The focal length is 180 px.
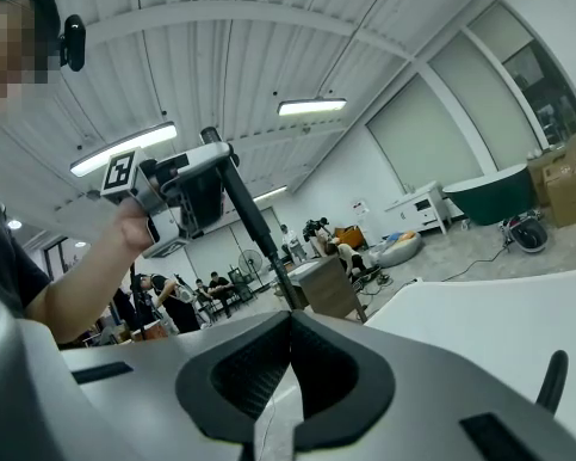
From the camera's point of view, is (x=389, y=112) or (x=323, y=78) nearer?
(x=323, y=78)

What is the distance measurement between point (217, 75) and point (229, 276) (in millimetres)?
4585

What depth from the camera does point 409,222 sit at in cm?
295.5

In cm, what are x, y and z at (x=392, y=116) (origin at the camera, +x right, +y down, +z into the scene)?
(203.0, -221.2, 283.9)

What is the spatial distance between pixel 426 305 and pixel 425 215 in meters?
2.609

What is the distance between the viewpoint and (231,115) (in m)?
2.162

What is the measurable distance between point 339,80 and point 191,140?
2.405 m

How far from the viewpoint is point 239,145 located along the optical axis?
2.707 metres

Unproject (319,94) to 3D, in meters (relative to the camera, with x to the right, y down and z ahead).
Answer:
(0.449, -2.014, 2.280)

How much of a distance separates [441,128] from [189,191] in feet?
12.258

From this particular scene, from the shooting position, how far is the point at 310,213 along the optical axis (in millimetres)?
6206

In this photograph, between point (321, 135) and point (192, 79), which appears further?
point (321, 135)

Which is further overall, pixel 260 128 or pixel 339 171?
pixel 339 171

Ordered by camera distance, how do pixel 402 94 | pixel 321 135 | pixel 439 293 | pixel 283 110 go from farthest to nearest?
pixel 321 135, pixel 402 94, pixel 283 110, pixel 439 293

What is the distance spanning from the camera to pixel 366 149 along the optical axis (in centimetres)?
364.3

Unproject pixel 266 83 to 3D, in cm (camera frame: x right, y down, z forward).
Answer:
(-28.3, -183.6, 187.1)

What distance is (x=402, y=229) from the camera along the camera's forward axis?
3.141m

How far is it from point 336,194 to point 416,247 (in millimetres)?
2911

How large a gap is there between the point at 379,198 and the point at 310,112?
2435 millimetres

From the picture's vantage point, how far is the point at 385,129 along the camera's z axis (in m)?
3.104

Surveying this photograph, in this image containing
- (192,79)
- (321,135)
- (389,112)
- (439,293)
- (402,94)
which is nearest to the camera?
(439,293)

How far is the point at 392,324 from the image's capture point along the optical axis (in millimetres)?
760

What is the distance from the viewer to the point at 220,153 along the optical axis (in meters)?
0.234
